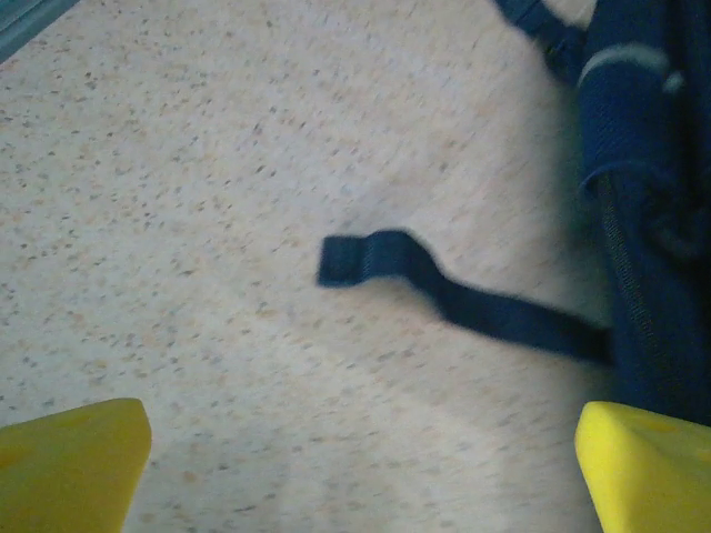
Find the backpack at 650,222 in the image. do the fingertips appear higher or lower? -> In the image, the fingertips appear lower than the backpack at 650,222.
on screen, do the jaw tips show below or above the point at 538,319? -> The jaw tips appear below the point at 538,319 in the picture.
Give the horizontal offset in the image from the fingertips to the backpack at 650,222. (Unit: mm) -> 128mm to the right, more or less.
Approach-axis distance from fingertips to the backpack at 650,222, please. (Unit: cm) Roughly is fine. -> I'd say 11cm.
